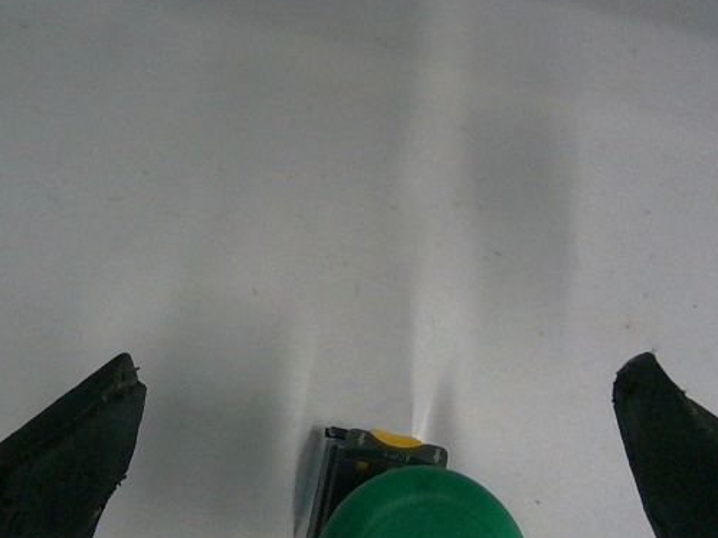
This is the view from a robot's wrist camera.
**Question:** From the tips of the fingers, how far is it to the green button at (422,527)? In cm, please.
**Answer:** 2.5cm

